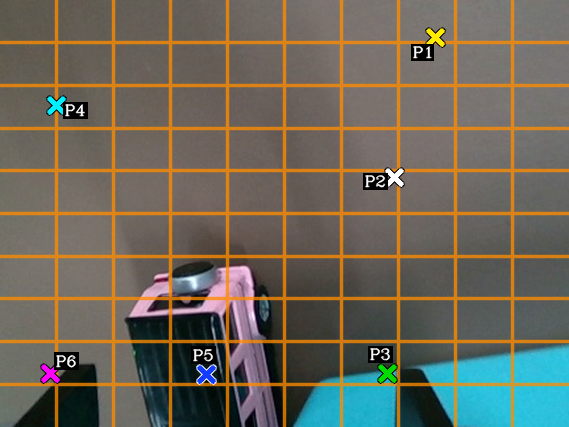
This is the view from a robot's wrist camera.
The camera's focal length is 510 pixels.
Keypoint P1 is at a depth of twenty centimetres.
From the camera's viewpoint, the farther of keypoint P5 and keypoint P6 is keypoint P6.
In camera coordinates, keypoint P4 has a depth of twenty-four centimetres.
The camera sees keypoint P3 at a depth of twenty-three centimetres.
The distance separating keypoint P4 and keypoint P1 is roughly eighteen centimetres.
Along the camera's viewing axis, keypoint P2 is twenty-two centimetres out.
